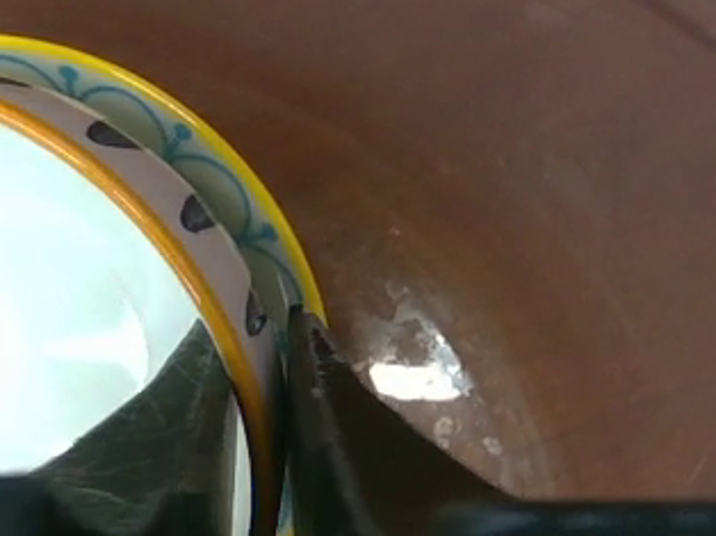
- Depth of pixel [591, 386] minus depth of pixel [233, 299]?
[1] 109 millimeters
[2] 190 millimeters
[3] 63 millimeters
[4] 329 millimeters
- [1] 109 millimeters
- Depth of pixel [468, 340] minus depth of pixel [64, 354]?
[1] 92 millimeters
[2] 45 millimeters
[3] 32 millimeters
[4] 65 millimeters
- [4] 65 millimeters
- Depth of pixel [692, 124] minus depth of pixel [163, 137]?
[1] 41 millimeters
[2] 123 millimeters
[3] 71 millimeters
- [3] 71 millimeters
- Give the depth of pixel [632, 420] relative to the camera.
[1] 229 millimeters
[2] 150 millimeters
[3] 98 millimeters
- [1] 229 millimeters
- So how far is pixel [632, 420] from pixel [591, 386]? In mm, please.
- 14 millimeters
